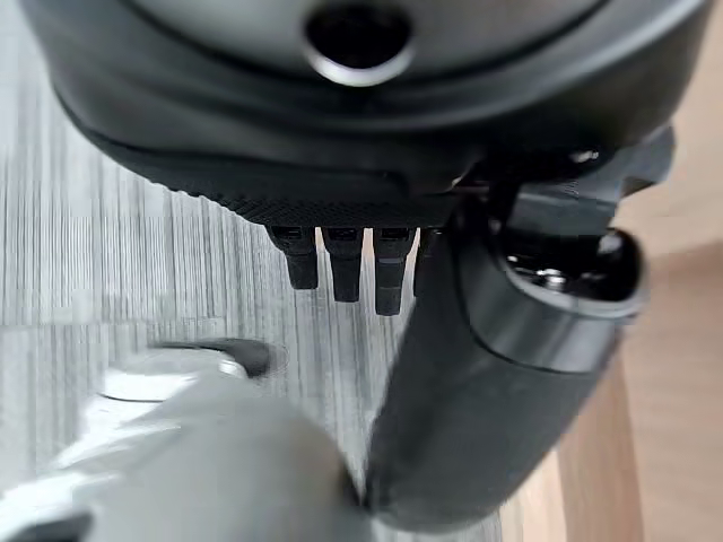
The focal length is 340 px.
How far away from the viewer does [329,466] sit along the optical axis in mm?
148

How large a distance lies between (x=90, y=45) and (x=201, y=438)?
0.382ft

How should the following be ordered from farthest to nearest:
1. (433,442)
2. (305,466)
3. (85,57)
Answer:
(305,466), (433,442), (85,57)

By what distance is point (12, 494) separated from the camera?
0.084 meters

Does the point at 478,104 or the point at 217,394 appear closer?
the point at 478,104

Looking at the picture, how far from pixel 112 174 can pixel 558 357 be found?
0.717m

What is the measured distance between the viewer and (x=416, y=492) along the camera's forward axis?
86 millimetres

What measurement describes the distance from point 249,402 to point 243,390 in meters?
0.016

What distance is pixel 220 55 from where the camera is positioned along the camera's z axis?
4.2cm

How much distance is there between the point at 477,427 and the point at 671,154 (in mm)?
56

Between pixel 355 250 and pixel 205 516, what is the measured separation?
0.366ft

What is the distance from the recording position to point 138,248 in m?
0.547

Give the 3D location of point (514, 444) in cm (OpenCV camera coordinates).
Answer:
(2.7, 3.1, 6.7)

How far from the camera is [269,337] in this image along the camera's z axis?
546 mm

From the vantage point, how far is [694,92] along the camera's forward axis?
0.638 feet

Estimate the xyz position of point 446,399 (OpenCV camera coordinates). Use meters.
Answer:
(0.012, 0.020, 0.060)

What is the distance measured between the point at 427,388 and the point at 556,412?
0.023m

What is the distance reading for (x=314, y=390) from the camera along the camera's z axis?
0.535m

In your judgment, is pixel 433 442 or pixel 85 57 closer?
pixel 85 57

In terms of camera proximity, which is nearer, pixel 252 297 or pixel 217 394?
pixel 217 394

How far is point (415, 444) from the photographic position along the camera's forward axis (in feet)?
0.241

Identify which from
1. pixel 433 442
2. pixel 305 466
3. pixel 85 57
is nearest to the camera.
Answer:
pixel 85 57

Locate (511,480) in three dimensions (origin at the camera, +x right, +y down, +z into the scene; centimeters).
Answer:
(3.2, 4.7, 8.2)
